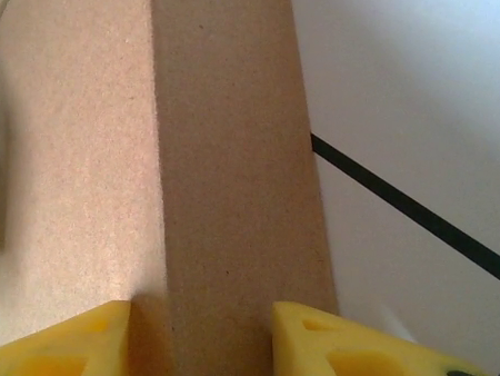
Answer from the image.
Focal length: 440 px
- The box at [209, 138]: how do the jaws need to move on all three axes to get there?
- Right: 0.0 cm, then up: 3.4 cm, then forward: 2.2 cm.
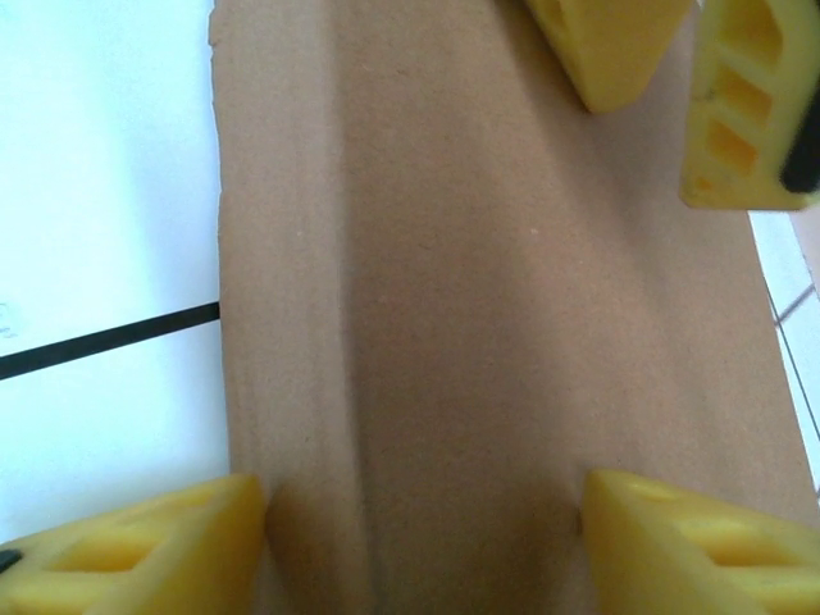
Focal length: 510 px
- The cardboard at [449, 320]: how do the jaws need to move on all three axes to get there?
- Right: 0.5 cm, then up: 3.1 cm, then forward: 1.2 cm.
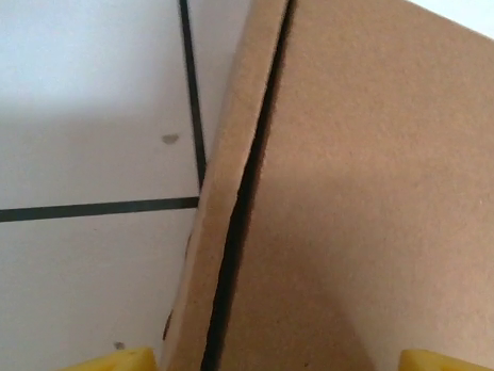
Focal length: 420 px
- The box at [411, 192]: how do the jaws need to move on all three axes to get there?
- Right: 3.9 cm, then up: 2.4 cm, then forward: 4.3 cm.
